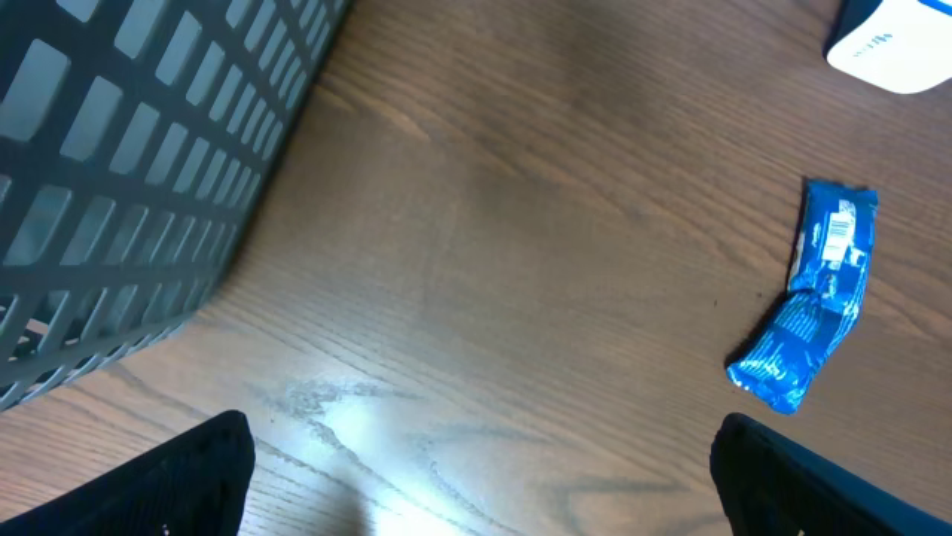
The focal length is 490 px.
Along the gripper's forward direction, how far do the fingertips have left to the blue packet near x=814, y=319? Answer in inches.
about 9.5 inches
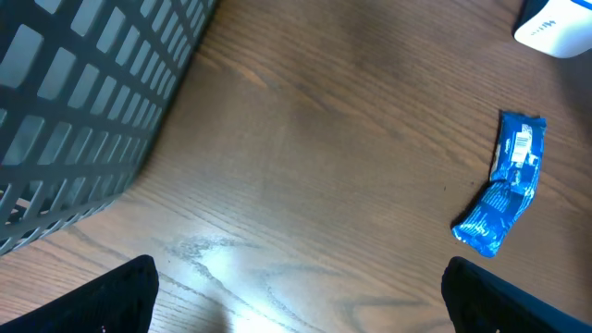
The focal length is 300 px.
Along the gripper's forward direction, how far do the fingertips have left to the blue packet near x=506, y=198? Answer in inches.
about 9.5 inches
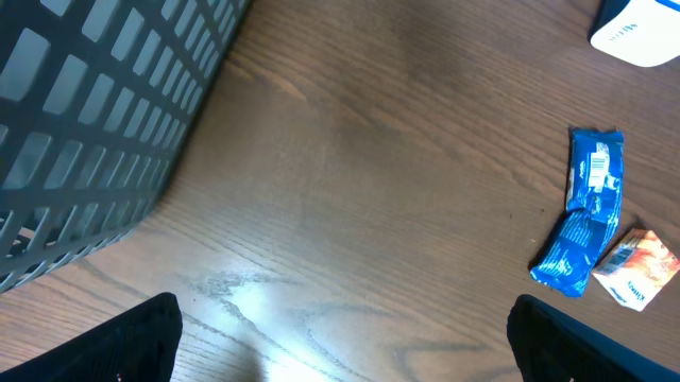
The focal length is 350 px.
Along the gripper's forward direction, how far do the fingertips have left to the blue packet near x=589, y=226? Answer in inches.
about 9.7 inches
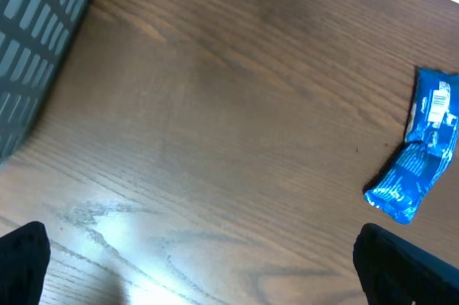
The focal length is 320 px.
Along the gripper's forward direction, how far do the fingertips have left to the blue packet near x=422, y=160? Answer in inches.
about 9.5 inches
